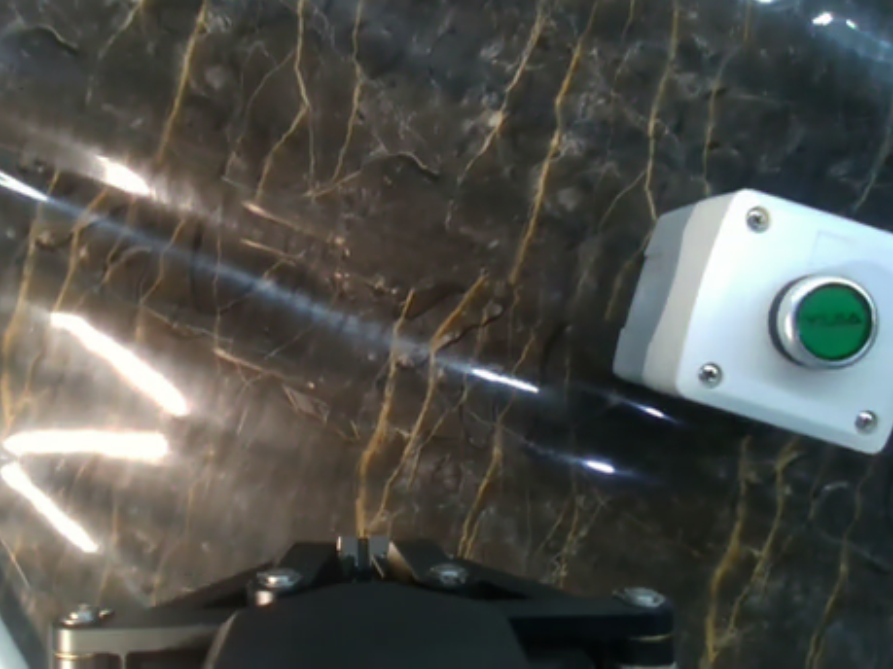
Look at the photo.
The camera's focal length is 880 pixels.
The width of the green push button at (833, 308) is 2.3 centimetres.
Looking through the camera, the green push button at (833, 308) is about 26.5 centimetres away.
